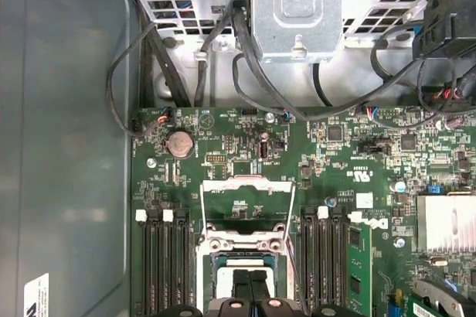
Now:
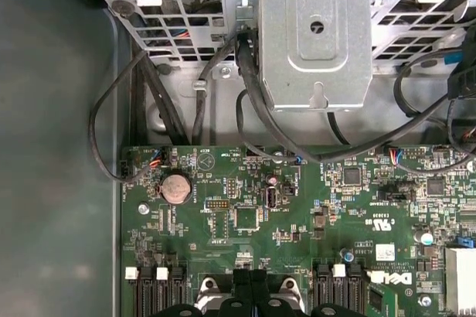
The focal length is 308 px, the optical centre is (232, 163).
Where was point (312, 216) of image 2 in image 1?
[300, 168]
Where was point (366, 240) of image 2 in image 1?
[348, 190]
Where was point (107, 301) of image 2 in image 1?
[120, 241]
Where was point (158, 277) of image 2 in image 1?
[164, 219]
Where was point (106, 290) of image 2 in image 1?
[118, 230]
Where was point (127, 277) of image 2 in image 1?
[137, 219]
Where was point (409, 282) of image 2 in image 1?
[386, 227]
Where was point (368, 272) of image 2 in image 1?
[349, 214]
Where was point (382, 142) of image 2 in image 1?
[360, 102]
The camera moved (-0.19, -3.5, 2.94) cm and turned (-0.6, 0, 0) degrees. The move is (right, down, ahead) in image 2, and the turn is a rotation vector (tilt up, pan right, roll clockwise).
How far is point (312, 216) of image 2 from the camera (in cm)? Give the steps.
In image 1: (300, 168)
Lens distortion: small
With the camera's turn undone = (300, 168) rotated by (0.6, 0, 0) degrees = (300, 165)
Parallax in y = 165 - 216 = -51 px
Pixels from centre = 165 - 163 = 2 px
Depth = (focal length * move down - pixels from centre * move ahead) / parallax = (308 * (-3.5) - 2 * 2.94) / (-51) = (-1078 - 5.88) / (-51) = -1083.88 / (-51) = 21.3 cm
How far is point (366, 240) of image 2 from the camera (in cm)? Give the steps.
In image 1: (348, 190)
Lens distortion: small
With the camera's turn undone = (348, 190) rotated by (0.6, 0, 0) degrees = (348, 187)
Parallax in y = 187 - 240 = -53 px
Pixels from centre = 187 - 163 = 24 px
Depth = (focal length * move down - pixels from centre * move ahead) / parallax = (308 * (-3.5) - 24 * 2.94) / (-53) = (-1078 - 70.56) / (-53) = -1148.56 / (-53) = 21.7 cm
